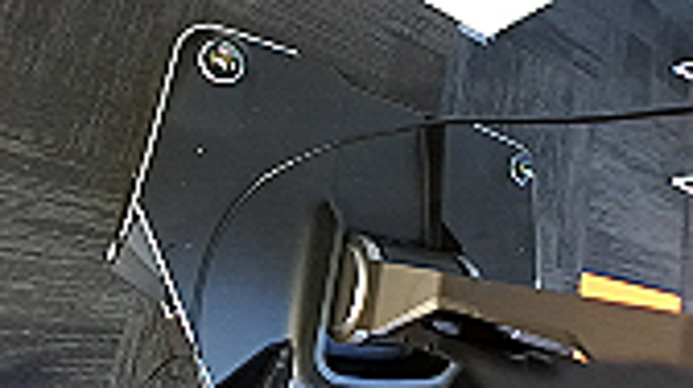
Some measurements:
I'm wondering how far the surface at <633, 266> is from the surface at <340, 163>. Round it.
128 cm

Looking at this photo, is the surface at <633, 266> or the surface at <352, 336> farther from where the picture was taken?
the surface at <633, 266>

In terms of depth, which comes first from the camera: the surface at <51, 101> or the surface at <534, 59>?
the surface at <51, 101>

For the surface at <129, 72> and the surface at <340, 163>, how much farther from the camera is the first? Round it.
10 cm

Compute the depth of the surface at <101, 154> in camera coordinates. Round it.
62 cm

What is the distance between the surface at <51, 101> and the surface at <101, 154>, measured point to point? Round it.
11 cm

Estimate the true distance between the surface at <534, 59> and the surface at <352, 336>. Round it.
109 cm

